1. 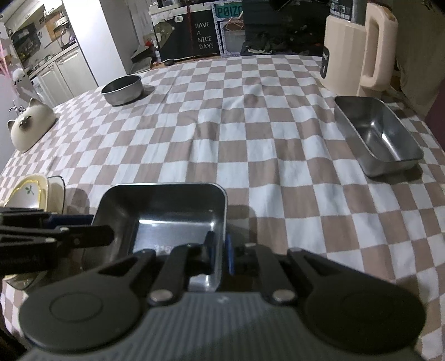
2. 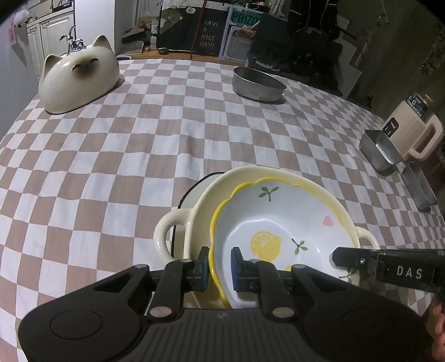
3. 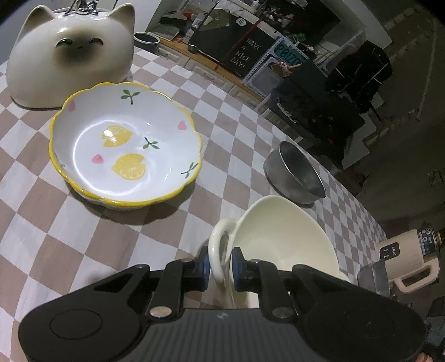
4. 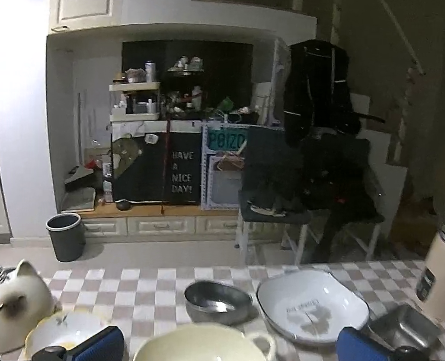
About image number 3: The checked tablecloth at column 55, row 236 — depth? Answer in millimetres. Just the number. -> 129
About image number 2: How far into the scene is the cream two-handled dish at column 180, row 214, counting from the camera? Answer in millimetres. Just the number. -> 154
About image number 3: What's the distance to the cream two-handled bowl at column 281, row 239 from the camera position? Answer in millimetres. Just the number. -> 213
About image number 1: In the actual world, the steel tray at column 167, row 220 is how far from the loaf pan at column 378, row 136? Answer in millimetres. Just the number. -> 330
